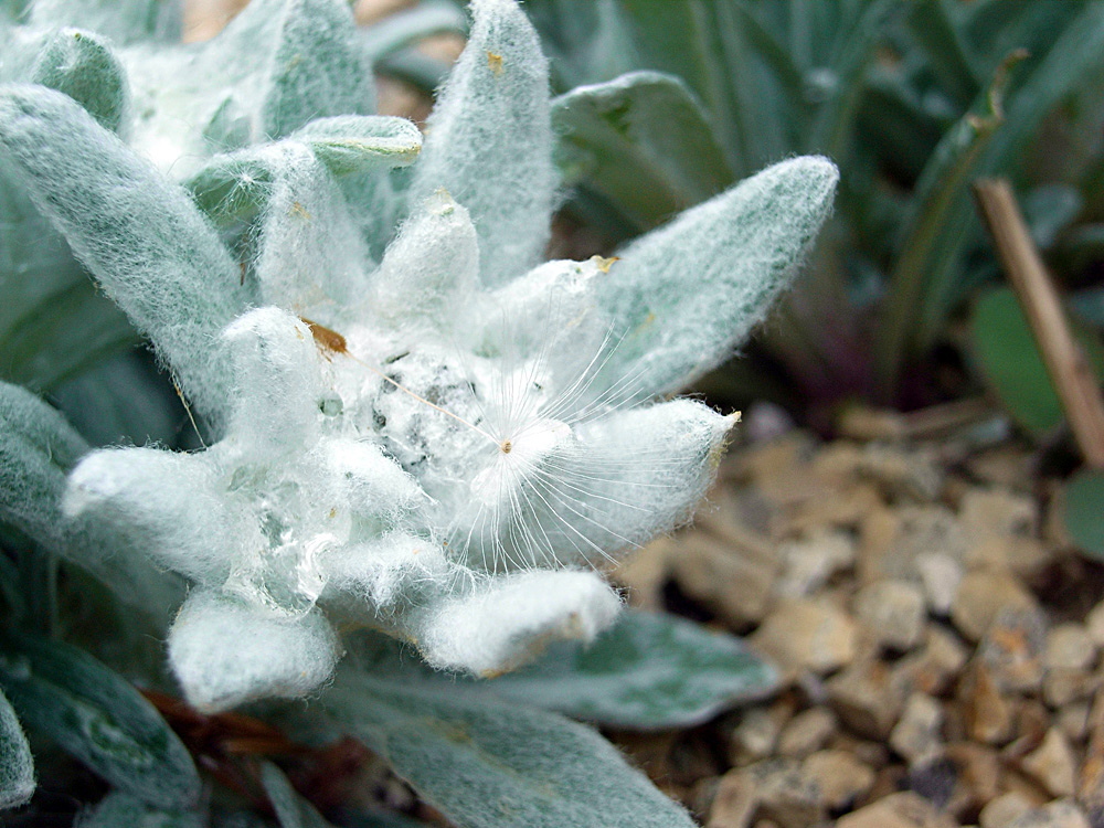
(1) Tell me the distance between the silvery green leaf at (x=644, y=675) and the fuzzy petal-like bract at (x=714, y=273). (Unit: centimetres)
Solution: Roughly 3.2cm.
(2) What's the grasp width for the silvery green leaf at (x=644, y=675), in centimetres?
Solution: Something like 0.9cm.
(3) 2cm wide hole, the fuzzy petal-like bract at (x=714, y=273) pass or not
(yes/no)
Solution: yes
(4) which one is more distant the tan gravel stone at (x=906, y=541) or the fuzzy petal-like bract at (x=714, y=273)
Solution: It would be the tan gravel stone.
